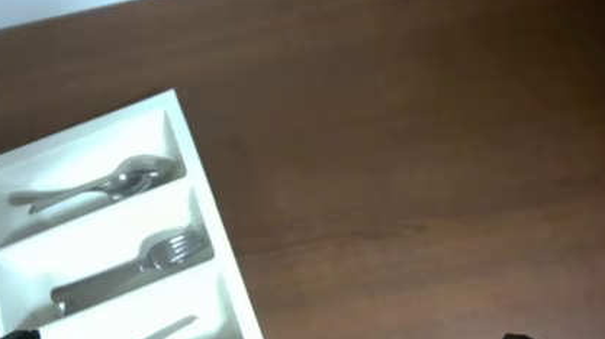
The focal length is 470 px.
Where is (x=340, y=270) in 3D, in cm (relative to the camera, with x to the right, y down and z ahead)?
(4.2, 11.4, 53.2)

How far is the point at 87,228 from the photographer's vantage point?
1.709 feet

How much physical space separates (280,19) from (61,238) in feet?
1.322

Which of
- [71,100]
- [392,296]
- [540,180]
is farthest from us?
[71,100]

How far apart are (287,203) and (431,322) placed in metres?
0.205

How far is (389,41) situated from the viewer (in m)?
0.642

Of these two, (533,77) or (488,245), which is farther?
(533,77)

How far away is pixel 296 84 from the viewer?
0.619 m

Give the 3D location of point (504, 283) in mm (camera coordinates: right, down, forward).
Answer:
(219, 124, 526)

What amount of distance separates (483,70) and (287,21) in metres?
0.265

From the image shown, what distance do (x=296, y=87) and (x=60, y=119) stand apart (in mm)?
318

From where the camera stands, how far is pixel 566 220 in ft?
1.807

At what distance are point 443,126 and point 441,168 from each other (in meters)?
0.056

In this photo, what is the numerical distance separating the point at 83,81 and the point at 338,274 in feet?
1.402

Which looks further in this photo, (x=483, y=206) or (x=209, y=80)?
(x=209, y=80)

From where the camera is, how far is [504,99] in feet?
1.994

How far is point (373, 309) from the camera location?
20.32 inches

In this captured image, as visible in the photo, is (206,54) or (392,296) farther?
(206,54)

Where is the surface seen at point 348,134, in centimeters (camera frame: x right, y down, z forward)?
(5.6, -4.4, 59.3)

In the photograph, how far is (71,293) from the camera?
51.7 cm

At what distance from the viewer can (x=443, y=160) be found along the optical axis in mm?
578

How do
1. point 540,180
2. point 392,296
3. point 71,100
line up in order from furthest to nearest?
point 71,100
point 540,180
point 392,296

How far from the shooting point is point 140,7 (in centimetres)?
67.2
